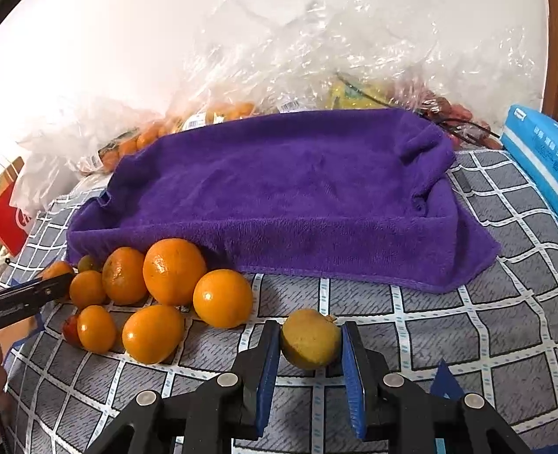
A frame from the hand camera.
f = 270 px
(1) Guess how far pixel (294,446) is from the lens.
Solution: In this image, the depth of pixel (294,446) is roughly 9.0cm.
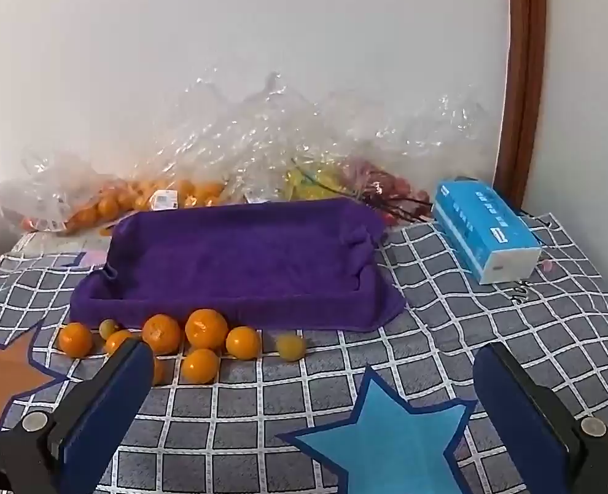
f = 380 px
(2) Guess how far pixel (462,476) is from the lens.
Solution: In this image, the depth of pixel (462,476) is roughly 24.6cm.
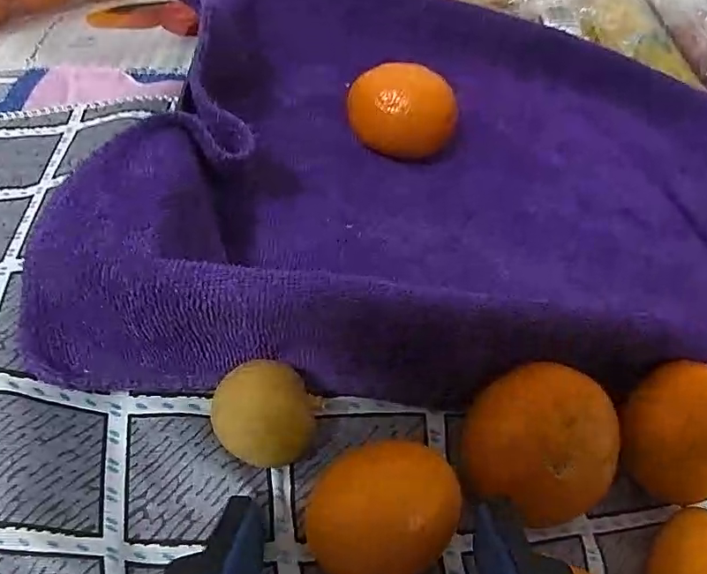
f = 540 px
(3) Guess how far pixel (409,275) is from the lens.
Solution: In this image, the depth of pixel (409,275) is roughly 16.9cm.
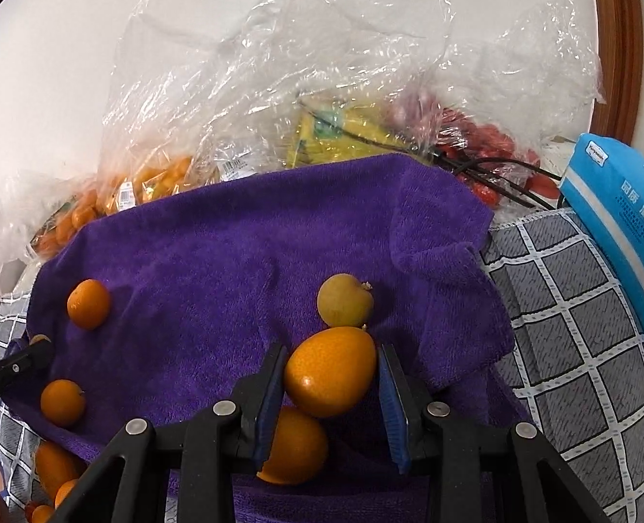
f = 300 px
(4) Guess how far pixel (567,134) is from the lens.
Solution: In this image, the depth of pixel (567,134) is roughly 28.4cm.
